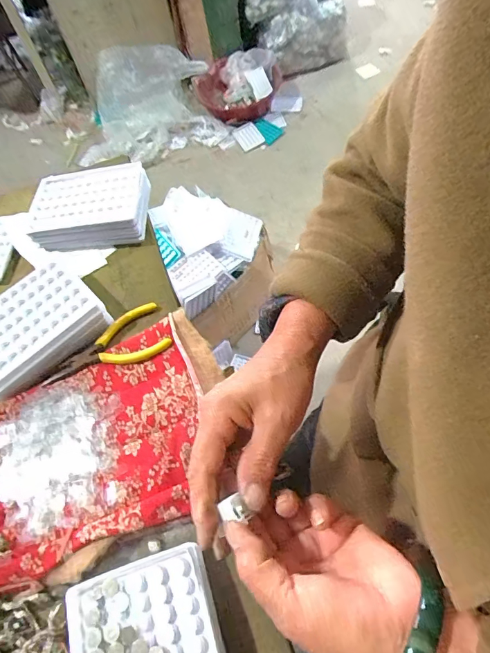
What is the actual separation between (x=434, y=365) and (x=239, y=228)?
2.648ft

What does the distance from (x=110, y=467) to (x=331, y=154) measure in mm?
1556

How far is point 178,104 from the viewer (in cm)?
155.8

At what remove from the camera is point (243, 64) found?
1656 mm

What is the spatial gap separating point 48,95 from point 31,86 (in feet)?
0.256

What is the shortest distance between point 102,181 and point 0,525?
357 millimetres

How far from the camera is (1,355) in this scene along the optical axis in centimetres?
36.5

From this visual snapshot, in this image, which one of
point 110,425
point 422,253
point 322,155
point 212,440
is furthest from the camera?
point 322,155

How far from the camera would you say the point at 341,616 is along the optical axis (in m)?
0.203

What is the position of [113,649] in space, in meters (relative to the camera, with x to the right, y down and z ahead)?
(-0.085, 0.210, 0.257)

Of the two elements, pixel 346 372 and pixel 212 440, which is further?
pixel 346 372

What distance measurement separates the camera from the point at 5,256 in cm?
46.1

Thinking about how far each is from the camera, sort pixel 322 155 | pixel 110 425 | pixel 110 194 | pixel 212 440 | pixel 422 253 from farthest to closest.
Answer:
1. pixel 322 155
2. pixel 110 194
3. pixel 110 425
4. pixel 212 440
5. pixel 422 253

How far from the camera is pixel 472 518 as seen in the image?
0.566 feet

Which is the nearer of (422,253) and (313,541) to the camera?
(422,253)

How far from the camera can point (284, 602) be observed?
21.0 centimetres

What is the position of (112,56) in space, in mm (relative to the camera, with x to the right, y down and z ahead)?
(-505, -1031, 1511)

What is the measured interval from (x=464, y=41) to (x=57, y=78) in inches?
84.46

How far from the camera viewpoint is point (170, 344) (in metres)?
0.375

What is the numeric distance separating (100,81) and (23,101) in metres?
0.599

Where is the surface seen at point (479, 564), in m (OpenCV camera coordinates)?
(0.101, 0.102, 0.170)

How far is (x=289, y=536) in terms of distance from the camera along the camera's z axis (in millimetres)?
266

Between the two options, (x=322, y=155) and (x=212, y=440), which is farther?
(x=322, y=155)
